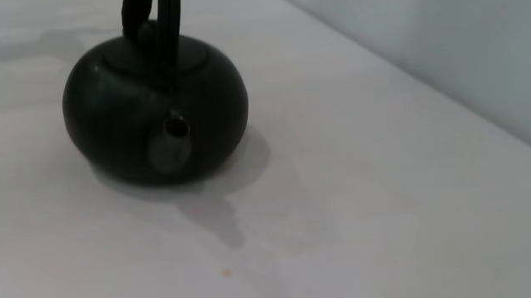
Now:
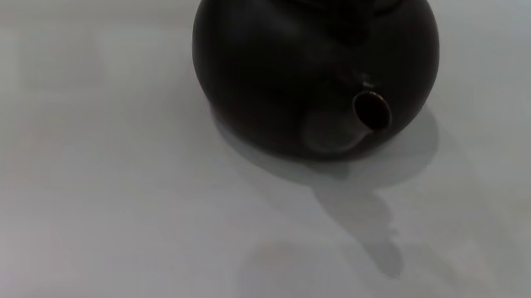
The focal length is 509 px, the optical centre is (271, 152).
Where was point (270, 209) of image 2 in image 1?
[143, 223]
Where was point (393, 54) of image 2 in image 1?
[203, 95]
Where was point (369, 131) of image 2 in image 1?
[176, 140]
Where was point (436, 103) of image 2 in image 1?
[269, 131]
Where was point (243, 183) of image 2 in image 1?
[121, 210]
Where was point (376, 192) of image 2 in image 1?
[224, 197]
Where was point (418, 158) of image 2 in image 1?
[255, 170]
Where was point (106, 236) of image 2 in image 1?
[15, 265]
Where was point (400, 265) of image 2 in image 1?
[242, 240]
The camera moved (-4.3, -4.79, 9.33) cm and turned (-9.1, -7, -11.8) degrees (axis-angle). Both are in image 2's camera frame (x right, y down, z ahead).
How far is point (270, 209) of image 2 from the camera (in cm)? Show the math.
In image 1: (143, 223)
Lens distortion: small
Without the rotation = (143, 223) rotated by (9.1, 7, 11.8) degrees = (204, 121)
Disparity in y = 121 - 209 = -88 px
Pixels from centre = 121 - 152 = -31 px
Depth = (focal length * move down - pixels from centre * move ahead) / disparity = (509 * (-4.79) - (-31) * 9.33) / (-88) = (-2438.11 - (-289.23)) / (-88) = -2148.88 / (-88) = 24.4 cm
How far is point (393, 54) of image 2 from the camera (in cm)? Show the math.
In image 1: (203, 95)
Lens distortion: small
Without the rotation = (203, 95) rotated by (9.1, 7, 11.8) degrees = (286, 5)
Disparity in x = 286 - 393 = -107 px
Pixels from centre = 286 - 271 = 15 px
Depth = (focal length * move right - pixels from centre * move ahead) / disparity = (509 * (-4.3) - 15 * 9.33) / (-107) = (-2188.7 - 139.95) / (-107) = -2328.65 / (-107) = 21.8 cm
